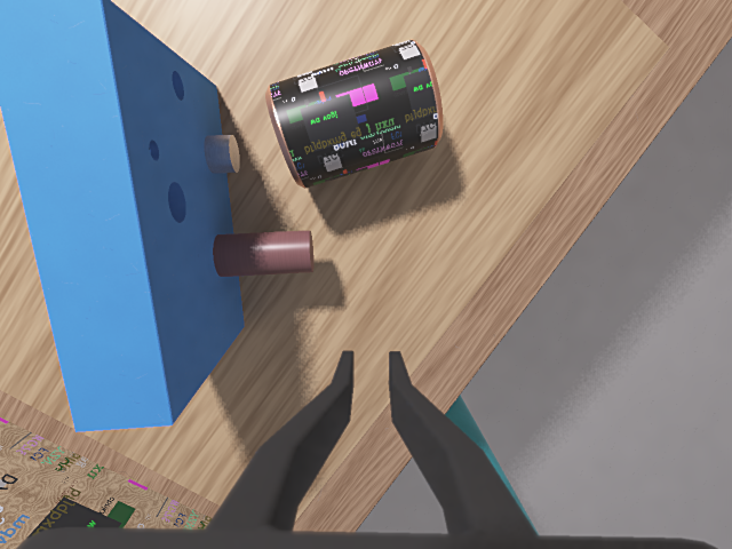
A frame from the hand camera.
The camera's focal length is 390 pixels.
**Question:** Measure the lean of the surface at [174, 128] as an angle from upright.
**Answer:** About 0°.

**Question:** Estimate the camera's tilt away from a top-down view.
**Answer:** About 13°.

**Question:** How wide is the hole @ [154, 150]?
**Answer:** About 1.0 cm.

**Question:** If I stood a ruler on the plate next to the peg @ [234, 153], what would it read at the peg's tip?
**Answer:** About 1.7 cm.

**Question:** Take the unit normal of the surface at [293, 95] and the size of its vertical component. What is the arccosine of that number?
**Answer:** About 32°.

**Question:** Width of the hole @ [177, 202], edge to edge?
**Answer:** About 2.3 cm.

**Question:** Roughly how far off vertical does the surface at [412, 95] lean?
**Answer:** About 85°.

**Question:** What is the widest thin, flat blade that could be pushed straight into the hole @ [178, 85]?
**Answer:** About 1.6 cm.

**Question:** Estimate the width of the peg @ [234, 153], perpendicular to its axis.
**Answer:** About 2.7 cm.

